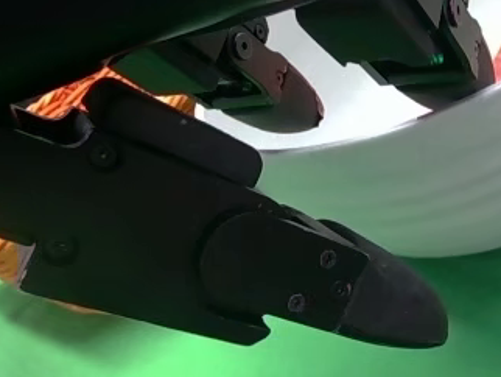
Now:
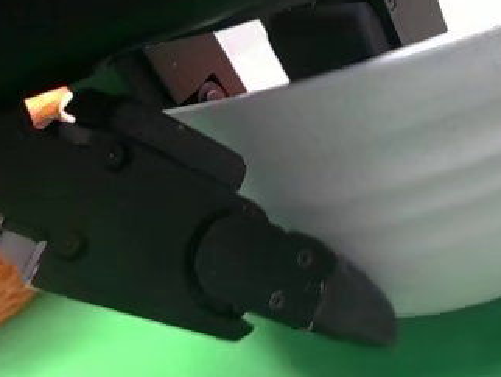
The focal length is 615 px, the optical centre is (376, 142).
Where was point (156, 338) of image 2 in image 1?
hidden
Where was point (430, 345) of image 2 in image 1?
[486, 251]
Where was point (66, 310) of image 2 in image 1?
hidden
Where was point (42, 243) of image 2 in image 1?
on the gripper
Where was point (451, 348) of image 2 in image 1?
out of view
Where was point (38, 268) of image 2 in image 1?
on the gripper
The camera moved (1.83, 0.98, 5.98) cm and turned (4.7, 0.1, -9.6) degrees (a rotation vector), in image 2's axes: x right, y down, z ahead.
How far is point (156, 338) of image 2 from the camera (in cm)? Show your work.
In image 1: hidden, so can't triangulate
Depth by eye ≈ 22.2 cm
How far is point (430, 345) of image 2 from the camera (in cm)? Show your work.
In image 1: (486, 251)
Lens distortion: small
With the camera's turn undone = (486, 251) rotated by (-4.7, -0.1, 9.6) degrees = (463, 321)
Parallax in x = 463 - 430 = 33 px
Pixels from centre = 463 - 376 = 87 px
Depth = (focal length * move right - pixels from centre * move ahead) / parallax = (615 * 1.83 - 87 * 5.98) / 33 = (1125.45 - 520.26) / 33 = 605.19 / 33 = 18.3 cm
